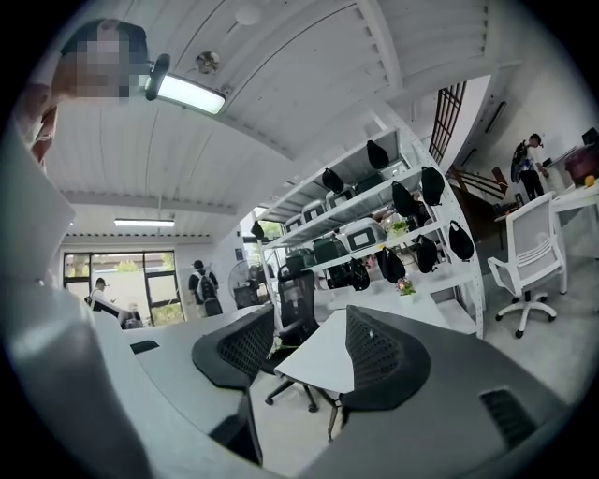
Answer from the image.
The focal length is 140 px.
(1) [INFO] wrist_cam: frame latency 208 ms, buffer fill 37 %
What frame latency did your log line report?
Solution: 208 ms
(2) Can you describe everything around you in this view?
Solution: You are in a bright white workshop or office seen through a fisheye lens, with a black mesh chair and pale work surfaces in front of you. Behind them stands a white shelving unit holding cases and many hanging black items, with a white office chair to its right. A person with a blurred face leans in at the upper left, and a few other people are further back near the windows and at a desk on the right.
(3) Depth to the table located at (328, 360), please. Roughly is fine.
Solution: Estimated at 44 cm.
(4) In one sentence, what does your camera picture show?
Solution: It shows a fisheye view of a white-ceilinged workspace with office chairs, a shelving unit hung with black items, and several people around the room.
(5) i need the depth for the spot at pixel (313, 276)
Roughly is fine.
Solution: Approximately 118 cm.
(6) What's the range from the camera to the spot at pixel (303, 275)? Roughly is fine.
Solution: The depth is 125 cm.
